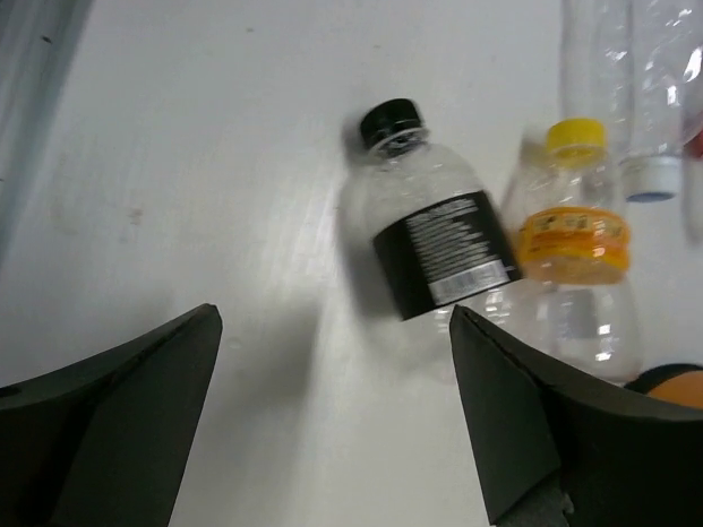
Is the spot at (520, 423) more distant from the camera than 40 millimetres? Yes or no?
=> yes
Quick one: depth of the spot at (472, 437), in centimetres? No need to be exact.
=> approx. 13 centimetres
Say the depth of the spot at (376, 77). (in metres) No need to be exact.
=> approx. 0.24 metres
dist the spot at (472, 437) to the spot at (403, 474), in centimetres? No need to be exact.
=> approx. 13 centimetres
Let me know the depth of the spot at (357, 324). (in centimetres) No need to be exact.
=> approx. 23 centimetres
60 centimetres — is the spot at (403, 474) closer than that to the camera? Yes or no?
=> yes
